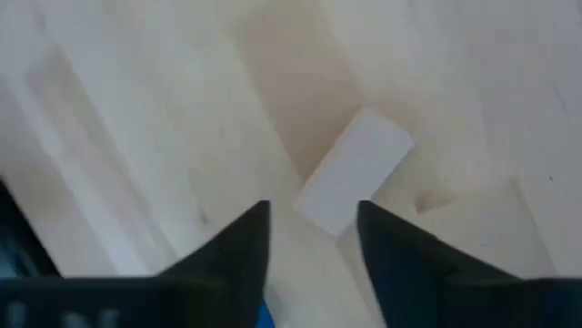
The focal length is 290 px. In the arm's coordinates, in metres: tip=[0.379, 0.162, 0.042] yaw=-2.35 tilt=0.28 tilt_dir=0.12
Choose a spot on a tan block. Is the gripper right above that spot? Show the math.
Tan block: at (354, 170)
Where the gripper would land: (330, 182)
Offset right in the image ≈ 0.012 m
Offset up in the image ≈ 0.006 m
Image right, in the arm's axes = (cos(yaw), sin(yaw)) = (cos(-2.35), sin(-2.35)) = (-0.703, -0.711)
Image up, in the arm's axes = (-sin(yaw), cos(yaw)) = (0.711, -0.703)
Move = offset right · image right + offset up · image up = 0.012 · (-0.703, -0.711) + 0.006 · (0.711, -0.703) = (-0.004, -0.013) m
New position = tip + move = (0.379, 0.162) + (-0.004, -0.013) = (0.375, 0.149) m
Length of the move = √((-0.004)² + (-0.013)²) = 0.014 m
Lined up (within 0.02 m)? 0.014 < 0.02, so yes
